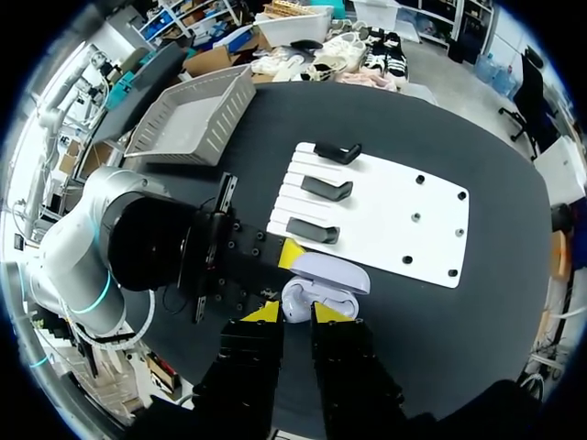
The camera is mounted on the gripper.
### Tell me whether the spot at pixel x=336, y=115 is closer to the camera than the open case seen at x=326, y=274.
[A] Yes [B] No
[B]

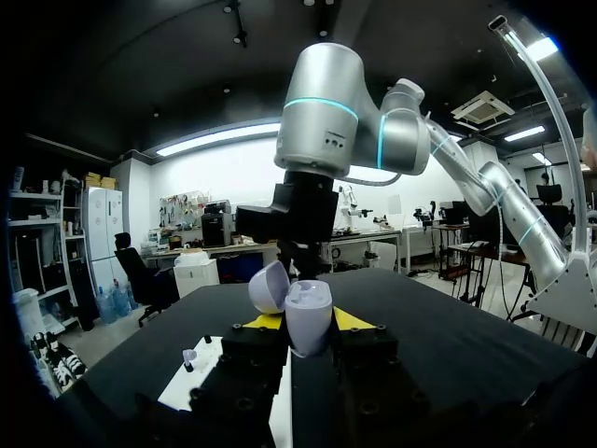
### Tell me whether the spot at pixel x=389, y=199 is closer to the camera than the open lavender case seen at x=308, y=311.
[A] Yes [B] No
[B]

